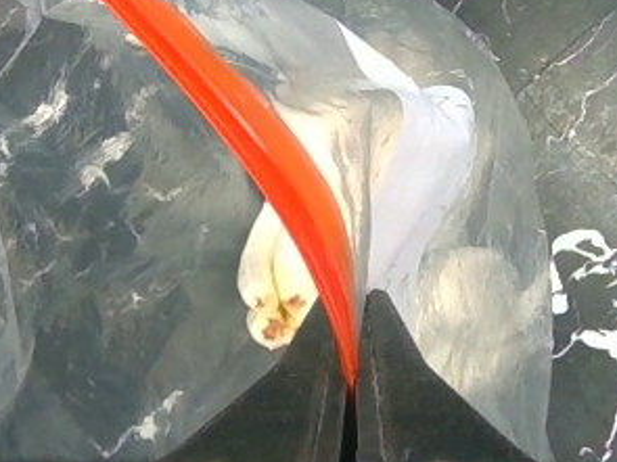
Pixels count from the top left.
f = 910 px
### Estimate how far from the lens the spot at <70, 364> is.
0.388 meters

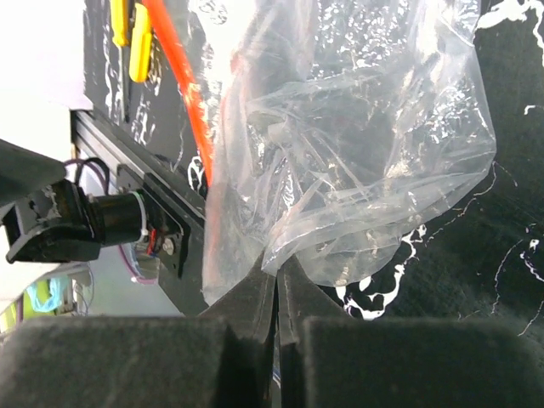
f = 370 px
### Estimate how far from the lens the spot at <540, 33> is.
0.146 meters

